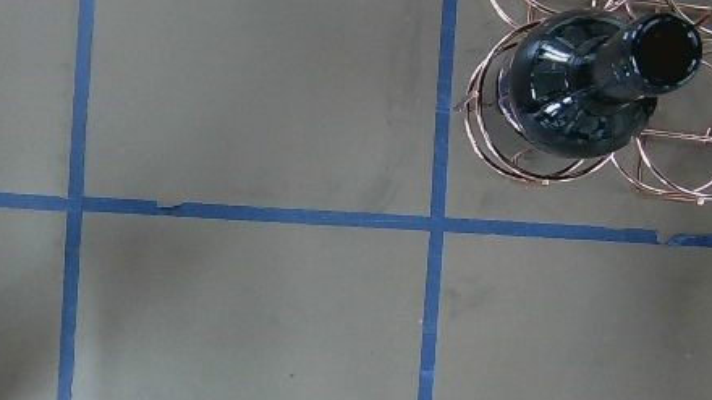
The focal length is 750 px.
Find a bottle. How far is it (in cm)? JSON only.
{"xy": [588, 75], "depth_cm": 31.9}
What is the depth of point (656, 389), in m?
0.53
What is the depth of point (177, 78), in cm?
50.4
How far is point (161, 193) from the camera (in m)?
0.51
